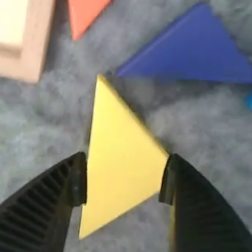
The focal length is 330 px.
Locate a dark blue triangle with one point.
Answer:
[193,54]

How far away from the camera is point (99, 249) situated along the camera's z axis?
0.209 meters

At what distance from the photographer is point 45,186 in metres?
0.103

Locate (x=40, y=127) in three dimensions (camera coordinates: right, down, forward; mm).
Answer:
(-44, 1, 169)

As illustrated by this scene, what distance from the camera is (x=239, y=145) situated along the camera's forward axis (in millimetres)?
180

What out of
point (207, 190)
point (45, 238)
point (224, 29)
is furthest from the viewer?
point (224, 29)

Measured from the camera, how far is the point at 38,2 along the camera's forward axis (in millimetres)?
133

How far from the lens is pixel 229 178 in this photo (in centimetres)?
18.9

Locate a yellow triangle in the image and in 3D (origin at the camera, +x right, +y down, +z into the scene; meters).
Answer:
(120, 148), at (-0.003, 0.012, 0.168)

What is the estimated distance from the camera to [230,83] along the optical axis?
16.4 centimetres

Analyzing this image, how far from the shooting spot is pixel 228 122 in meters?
0.173

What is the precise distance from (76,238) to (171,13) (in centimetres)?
14.0

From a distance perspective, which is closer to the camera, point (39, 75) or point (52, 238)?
point (52, 238)

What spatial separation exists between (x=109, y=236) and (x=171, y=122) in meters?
0.083

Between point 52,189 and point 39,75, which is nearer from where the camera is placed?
point 52,189

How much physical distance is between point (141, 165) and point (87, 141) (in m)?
0.031

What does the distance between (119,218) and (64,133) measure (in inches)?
2.50

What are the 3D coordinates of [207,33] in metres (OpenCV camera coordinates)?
(0.035, -0.040, 0.146)

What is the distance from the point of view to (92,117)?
168 mm
